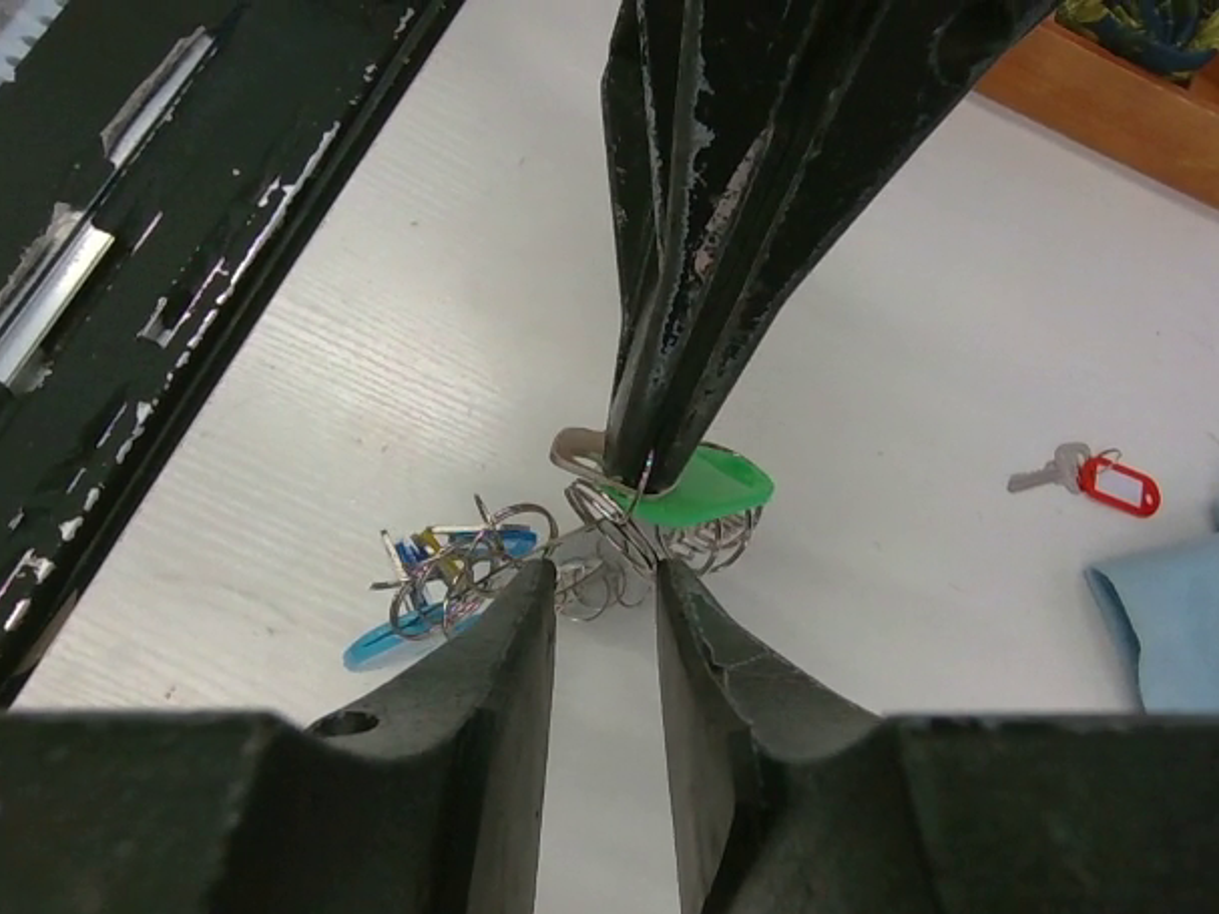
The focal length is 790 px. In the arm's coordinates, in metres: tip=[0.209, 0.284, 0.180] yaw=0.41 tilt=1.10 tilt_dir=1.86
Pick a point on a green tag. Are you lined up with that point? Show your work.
Green tag: pixel (721, 483)
Where the gripper would land if it went straight down: (504, 610)
Gap right in the picture ≈ 0.017 m
Gap up in the picture ≈ 0.016 m
Picture right, in the arm's axes = (cos(yaw), sin(yaw)) = (cos(0.41), sin(0.41)) = (0.917, 0.399)
Picture up, in the arm's axes = (-sin(yaw), cos(yaw)) = (-0.399, 0.917)
Move = gap right · picture right + gap up · picture up = 0.017 · (0.917, 0.399) + 0.016 · (-0.399, 0.917) = (0.009, 0.021) m
New position = tip + move = (0.209, 0.284) + (0.009, 0.021) = (0.218, 0.305) m
Length of the move = √(0.009² + 0.021²) = 0.023 m
Lined up (within 0.02 m)? 0.023 ≥ 0.02, so no
